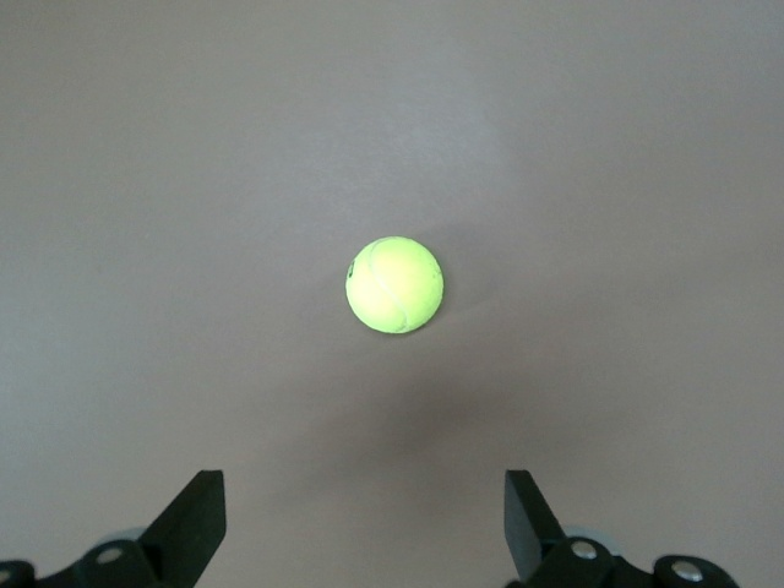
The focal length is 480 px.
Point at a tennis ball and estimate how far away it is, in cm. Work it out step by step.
Pixel: (393, 281)
Edges: (346, 284), (442, 284)
Span in the image = 442 − 346 = 96 px
Actual span ≈ 6.3 cm
Distance = focal length × actual span ÷ span in the image = 480 × 6.3 ÷ 96 = 31.5 cm
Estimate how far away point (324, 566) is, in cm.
37.7
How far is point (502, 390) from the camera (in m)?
0.356
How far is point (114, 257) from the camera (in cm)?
35.5
